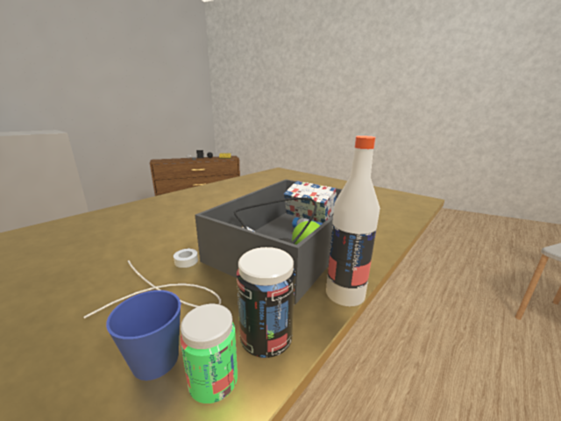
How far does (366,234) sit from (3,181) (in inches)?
93.01

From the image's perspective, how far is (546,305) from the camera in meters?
1.66

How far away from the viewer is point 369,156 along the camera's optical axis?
0.41m

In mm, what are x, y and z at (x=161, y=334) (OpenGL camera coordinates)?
(-147, -153, -324)

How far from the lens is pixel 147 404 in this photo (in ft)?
1.06

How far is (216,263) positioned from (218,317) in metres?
0.28

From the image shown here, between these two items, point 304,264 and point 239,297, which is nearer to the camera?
point 239,297

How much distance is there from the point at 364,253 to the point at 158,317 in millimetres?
342

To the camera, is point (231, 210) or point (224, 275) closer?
point (224, 275)

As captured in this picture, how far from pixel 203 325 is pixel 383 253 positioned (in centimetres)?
51.0

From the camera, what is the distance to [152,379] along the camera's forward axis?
351 mm

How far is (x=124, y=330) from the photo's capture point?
0.36 meters

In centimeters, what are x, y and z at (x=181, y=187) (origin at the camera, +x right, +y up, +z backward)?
(-88.7, 20.7, -233.9)

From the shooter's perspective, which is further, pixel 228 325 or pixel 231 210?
pixel 231 210

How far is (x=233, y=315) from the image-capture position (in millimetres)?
462

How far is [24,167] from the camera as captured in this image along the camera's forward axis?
1788mm

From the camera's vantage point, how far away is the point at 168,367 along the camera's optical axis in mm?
360
